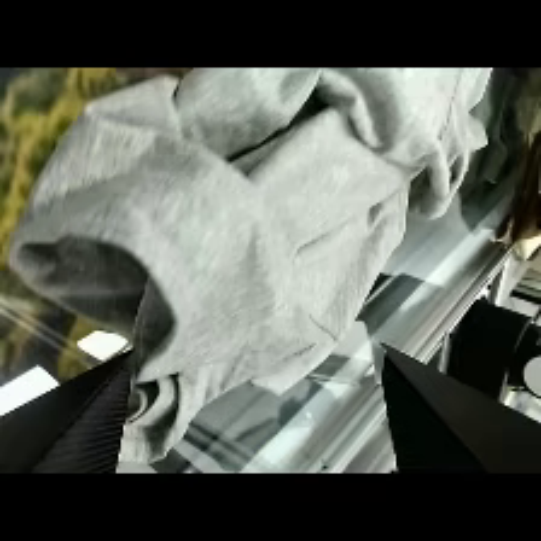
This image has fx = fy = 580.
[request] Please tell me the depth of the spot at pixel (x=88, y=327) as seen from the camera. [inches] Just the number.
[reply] 10.4
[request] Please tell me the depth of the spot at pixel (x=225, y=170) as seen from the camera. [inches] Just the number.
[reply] 10.2
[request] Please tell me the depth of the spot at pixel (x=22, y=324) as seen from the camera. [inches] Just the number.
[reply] 9.3
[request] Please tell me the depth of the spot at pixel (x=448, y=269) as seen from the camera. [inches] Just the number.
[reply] 26.4
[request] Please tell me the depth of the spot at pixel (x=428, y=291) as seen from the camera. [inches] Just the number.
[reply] 25.2
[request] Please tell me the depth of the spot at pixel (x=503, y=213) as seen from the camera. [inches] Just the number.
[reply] 30.9
